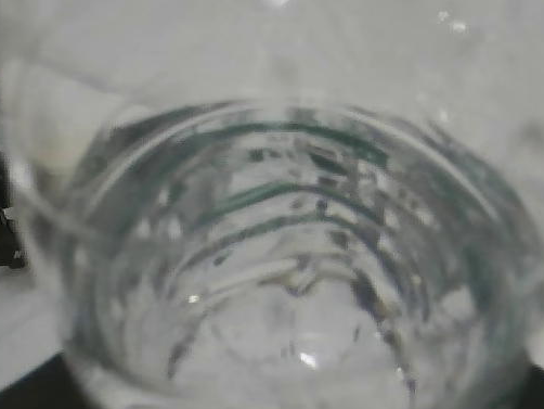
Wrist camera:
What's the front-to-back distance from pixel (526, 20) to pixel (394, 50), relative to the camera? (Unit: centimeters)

6.5

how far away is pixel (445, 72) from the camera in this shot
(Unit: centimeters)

48.2

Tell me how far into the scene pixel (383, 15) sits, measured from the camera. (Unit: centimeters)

48.3

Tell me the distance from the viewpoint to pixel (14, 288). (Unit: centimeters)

43.8

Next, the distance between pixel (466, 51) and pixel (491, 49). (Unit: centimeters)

2.1

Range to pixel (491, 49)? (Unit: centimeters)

45.2

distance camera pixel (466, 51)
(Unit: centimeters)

46.4

